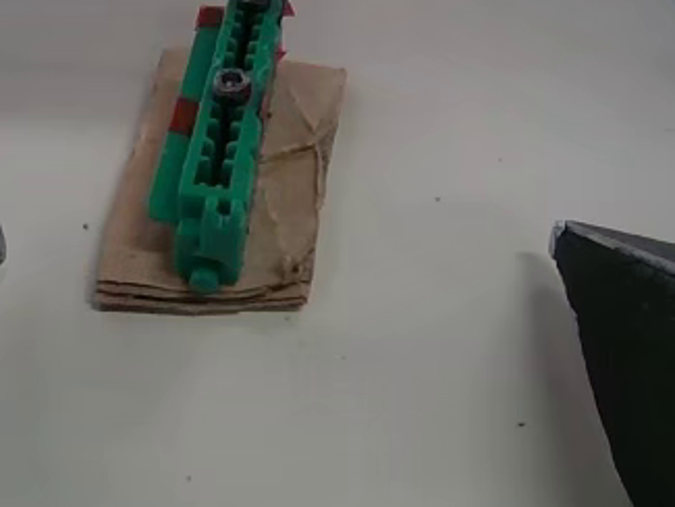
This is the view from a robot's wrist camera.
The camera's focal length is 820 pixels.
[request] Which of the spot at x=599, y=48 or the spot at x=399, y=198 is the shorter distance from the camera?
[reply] spot at x=399, y=198
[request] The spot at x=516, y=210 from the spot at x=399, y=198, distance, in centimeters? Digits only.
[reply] 1.7
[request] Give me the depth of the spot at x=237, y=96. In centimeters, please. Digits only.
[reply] 10.6
